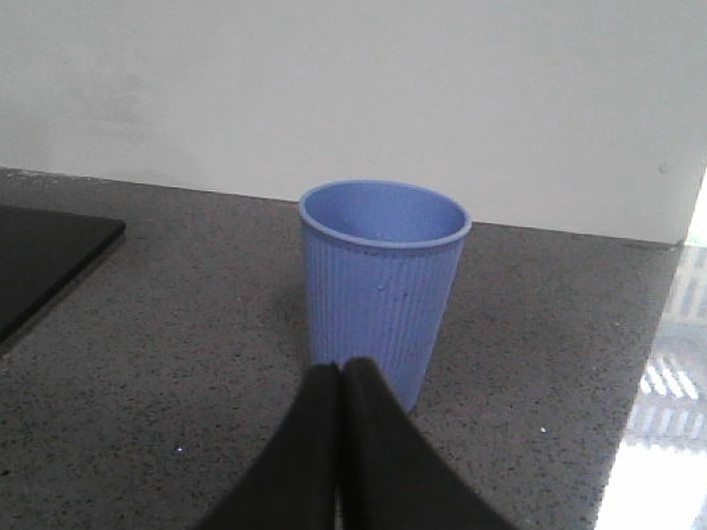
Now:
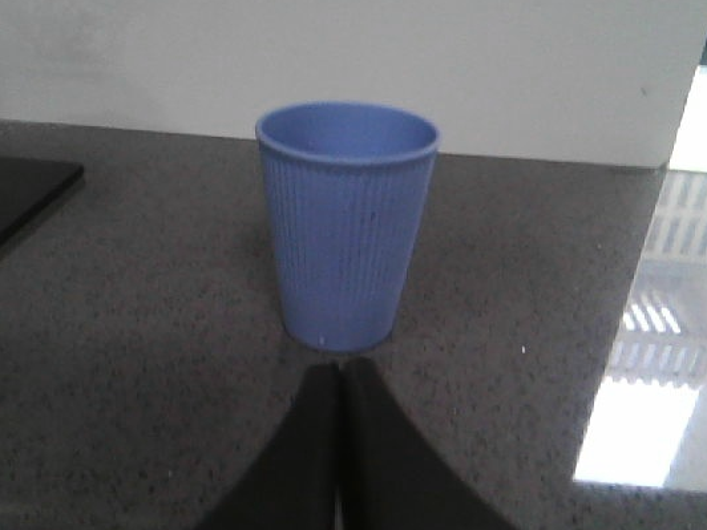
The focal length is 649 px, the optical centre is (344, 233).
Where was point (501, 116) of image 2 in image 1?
[523, 188]
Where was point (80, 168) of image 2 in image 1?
[121, 225]
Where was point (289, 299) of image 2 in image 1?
hidden
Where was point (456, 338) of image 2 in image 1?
[478, 414]
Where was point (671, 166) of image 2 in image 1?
[687, 243]
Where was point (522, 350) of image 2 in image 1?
[542, 430]
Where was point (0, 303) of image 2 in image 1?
[48, 360]
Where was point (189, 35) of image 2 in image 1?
[229, 101]
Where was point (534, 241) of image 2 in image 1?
[554, 316]
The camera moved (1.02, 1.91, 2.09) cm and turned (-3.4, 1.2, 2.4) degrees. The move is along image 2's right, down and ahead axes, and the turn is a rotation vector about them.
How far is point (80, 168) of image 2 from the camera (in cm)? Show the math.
Same point in image 1: (121, 225)
Lens distortion: small
Without the rotation = (121, 225) rotated by (3.4, -1.2, -2.4) degrees = (104, 196)
Parallax in y = 196 − 168 = 28 px
Pixels from centre = 196 − 233 = -37 px
Depth = (focal length × move down − pixels from centre × move ahead) / parallax = (649 × 1.91 − (-37) × 2.09) / 28 = (1239.59 − (-77.33)) / 28 = 1316.92 / 28 = 47.0 cm
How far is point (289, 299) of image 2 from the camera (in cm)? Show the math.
Same point in image 1: hidden, so can't triangulate
Estimated depth ≈ 30.2 cm
